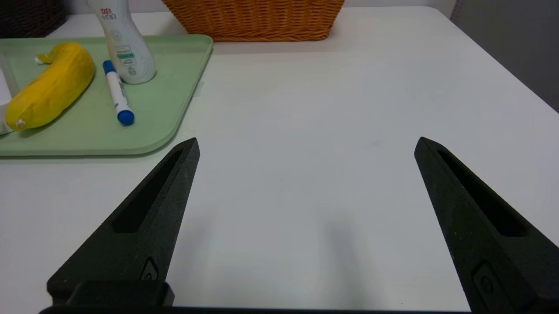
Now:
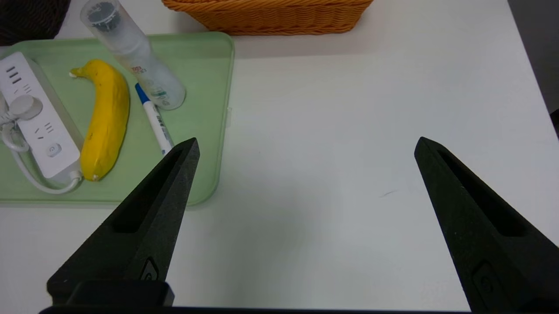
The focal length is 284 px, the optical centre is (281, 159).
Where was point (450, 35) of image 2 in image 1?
[415, 44]
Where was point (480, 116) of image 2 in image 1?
[458, 89]
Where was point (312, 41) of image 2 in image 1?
[289, 46]
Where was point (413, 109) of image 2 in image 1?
[391, 84]
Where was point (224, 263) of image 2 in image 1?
hidden
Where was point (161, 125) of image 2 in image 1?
[121, 88]
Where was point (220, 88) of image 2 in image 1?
[193, 71]
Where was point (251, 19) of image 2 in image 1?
[231, 19]
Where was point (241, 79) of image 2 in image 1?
[216, 66]
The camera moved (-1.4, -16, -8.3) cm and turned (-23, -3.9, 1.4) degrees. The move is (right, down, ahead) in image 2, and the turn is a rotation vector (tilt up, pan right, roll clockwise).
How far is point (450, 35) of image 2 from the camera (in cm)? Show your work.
In image 1: (415, 44)
Lens distortion: small
With the camera's turn undone = (415, 44) rotated by (23, 3.9, -1.4) degrees = (483, -141)
Shift in y = -141 - 35 = -176 px
Pixels from centre = -141 - 159 = -300 px
Depth = (focal length · move down - pixels from centre · move ahead) / shift = (284 · (-16) - (-300) · (-8.3)) / (-176) = (-4544 - 2490) / (-176) = -7034 / (-176) = 40.0 cm
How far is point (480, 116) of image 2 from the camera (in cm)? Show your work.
In image 1: (458, 89)
Lens distortion: small
With the camera's turn undone = (458, 89) rotated by (23, 3.9, -1.4) degrees = (527, -69)
Shift in y = -69 - 116 = -185 px
Pixels from centre = -69 - 159 = -228 px
Depth = (focal length · move down - pixels from centre · move ahead) / shift = (284 · (-16) - (-228) · (-8.3)) / (-185) = (-4544 - 1892.4) / (-185) = -6436.4 / (-185) = 34.8 cm
